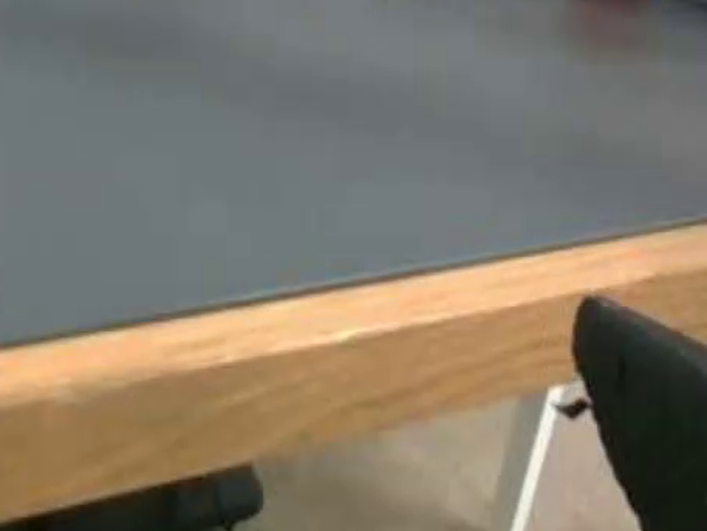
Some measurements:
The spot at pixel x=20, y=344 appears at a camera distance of 15 centimetres.
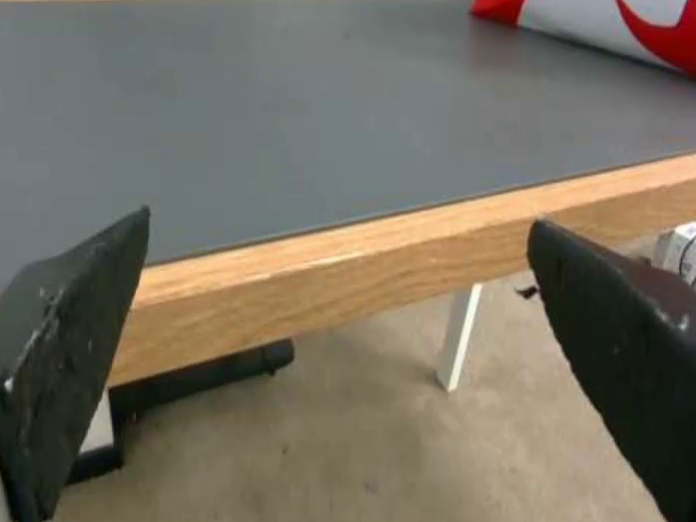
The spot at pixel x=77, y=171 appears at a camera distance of 19 centimetres.
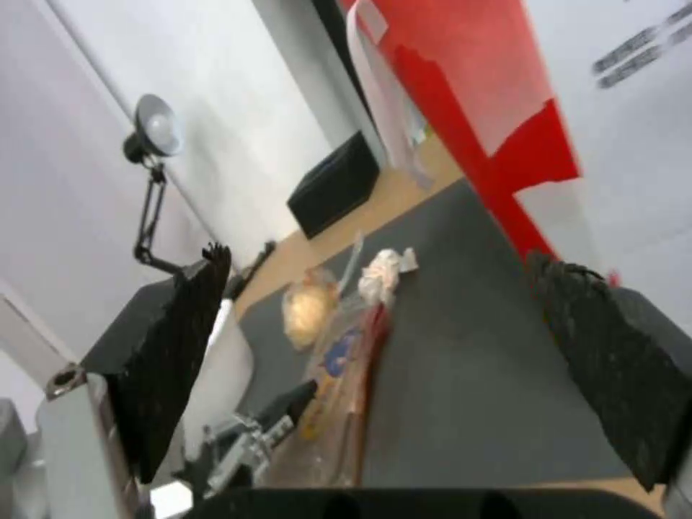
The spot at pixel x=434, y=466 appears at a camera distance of 29 centimetres.
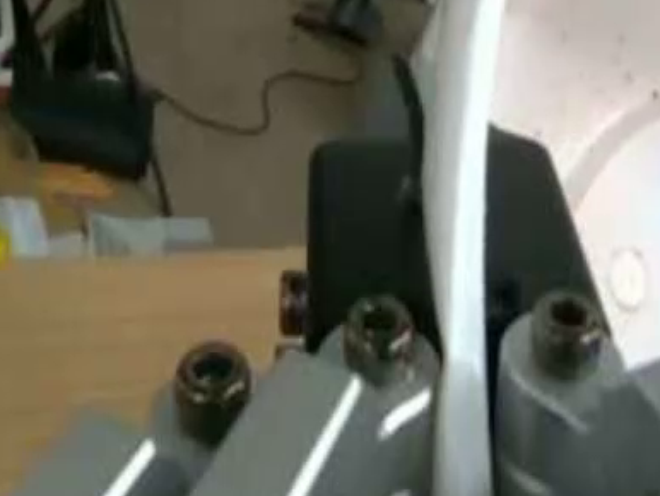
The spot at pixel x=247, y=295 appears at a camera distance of 67 centimetres.
